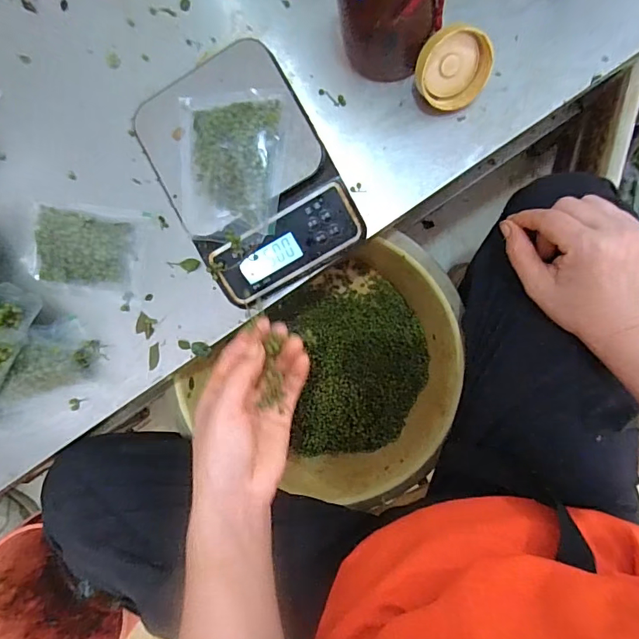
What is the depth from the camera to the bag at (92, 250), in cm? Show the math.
Edges: (34, 240), (137, 240)
Actual size across the view ≈ 10.9 cm
Apparent size = 137 - 34 = 103 px
Focal length ≈ 460 px
Distance = focal length * actual size / apparent size = 460 * 10.9 / 103 = 48.7 cm
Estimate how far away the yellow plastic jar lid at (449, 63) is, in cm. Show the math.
Edges: (454, 25), (454, 111)
Actual size across the view ≈ 7.9 cm
Apparent size = 111 - 25 = 86 px
Distance = focal length * actual size / apparent size = 460 * 7.9 / 86 = 42.3 cm
